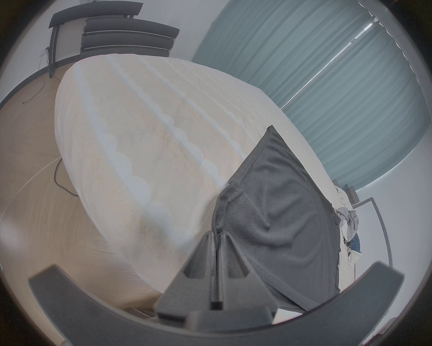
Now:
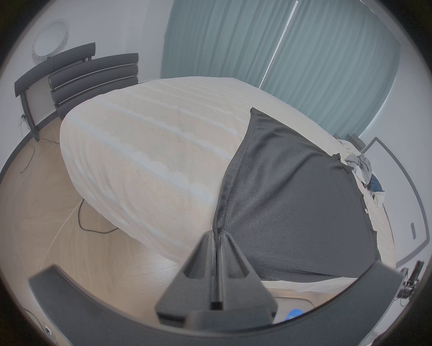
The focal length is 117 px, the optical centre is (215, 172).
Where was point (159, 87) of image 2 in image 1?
[179, 68]
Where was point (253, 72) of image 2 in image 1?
[282, 92]
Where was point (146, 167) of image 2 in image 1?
[109, 158]
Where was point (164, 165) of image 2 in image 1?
[130, 162]
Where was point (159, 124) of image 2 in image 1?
[152, 106]
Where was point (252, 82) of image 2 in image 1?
[276, 100]
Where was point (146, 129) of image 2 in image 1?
[135, 108]
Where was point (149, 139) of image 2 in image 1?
[130, 123]
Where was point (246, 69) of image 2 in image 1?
[275, 86]
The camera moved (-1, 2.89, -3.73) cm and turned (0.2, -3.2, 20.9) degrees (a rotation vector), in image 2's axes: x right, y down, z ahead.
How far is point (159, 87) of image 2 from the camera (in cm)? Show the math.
Match in image 1: (179, 68)
Lens distortion: too large to triangulate
Depth by eye ≈ 30.2 cm
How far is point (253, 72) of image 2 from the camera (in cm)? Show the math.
Match in image 1: (282, 92)
Lens distortion: too large to triangulate
Depth by eye ≈ 117.4 cm
